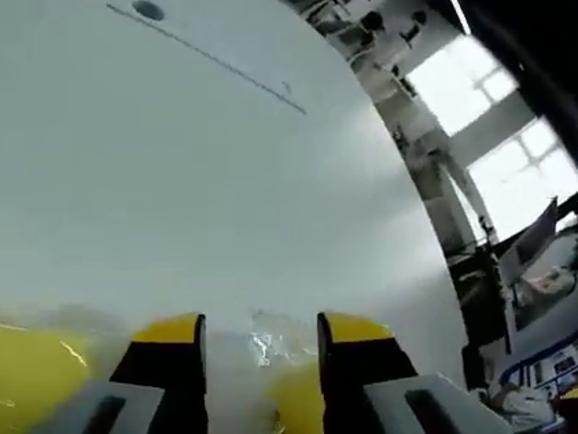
Input: Depth reading at the point at (379, 19)? Reply in plain English.
Output: Roughly 224.0 cm from the viewpoint.
Input: For this image, is the camera closer to the point at (321, 176) or not, when compared with the point at (449, 327)? Reply YES or NO.
Output: YES
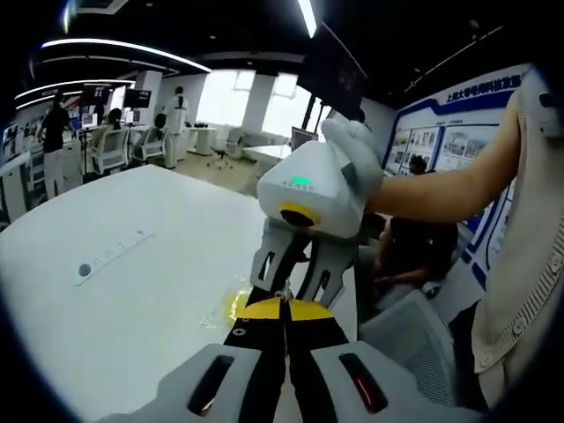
Input: Depth reading at the point at (244, 129)? Reply in plain English.
Output: Roughly 459.3 cm from the viewpoint.
Input: For this image, is the camera closer to the point at (334, 91) or not, when compared with the point at (227, 144)? Reply YES or NO.
Output: YES
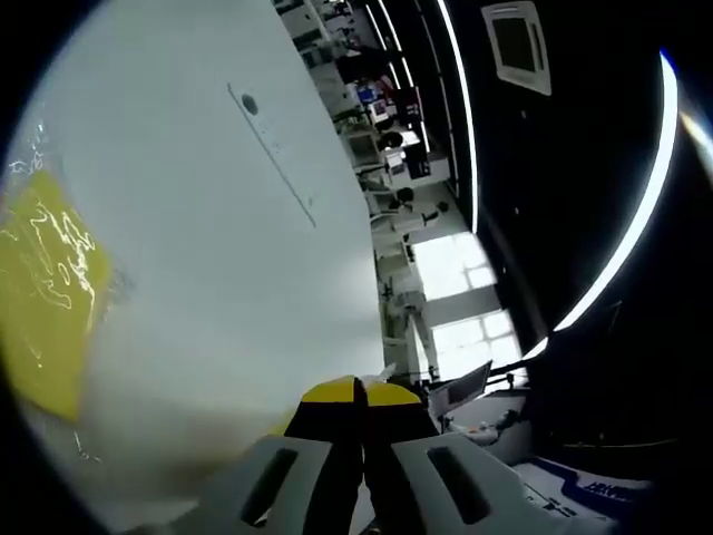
Input: Depth reading at the point at (348, 365)? Reply in plain English.
Output: Roughly 41.3 cm from the viewpoint.
Input: For this image, is the camera closer to the point at (486, 271) or not, when compared with the point at (263, 237)? Reply YES or NO.
Output: NO
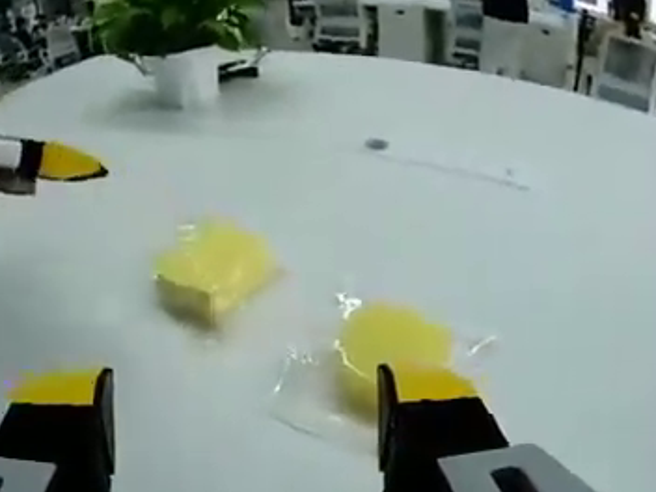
Input: Depth reading at the point at (502, 237)? Reply in plain English.
Output: Roughly 41.7 cm from the viewpoint.
Input: For this image, is the camera closer to the point at (45, 146) or not, when compared with the point at (535, 259)? Reply YES or NO.
Output: YES
